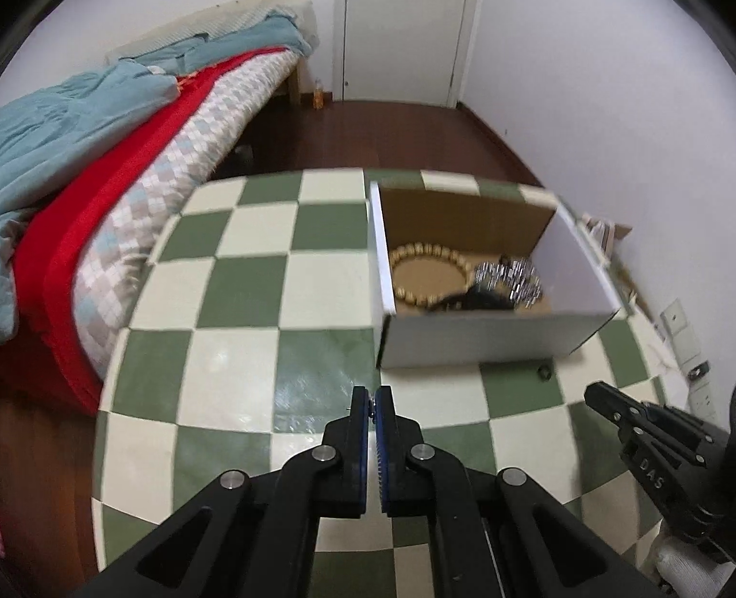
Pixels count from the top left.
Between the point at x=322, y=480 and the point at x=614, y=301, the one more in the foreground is the point at x=322, y=480.
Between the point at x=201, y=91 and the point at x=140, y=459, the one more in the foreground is the point at x=140, y=459.
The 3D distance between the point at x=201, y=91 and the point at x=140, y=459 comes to 33.3 inches.
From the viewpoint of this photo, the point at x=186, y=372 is 7.6 inches away.
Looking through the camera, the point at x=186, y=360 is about 7.8 inches away.
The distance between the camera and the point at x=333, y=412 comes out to 7.3 inches.
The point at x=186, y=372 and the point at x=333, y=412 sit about 4.7 inches from each other.
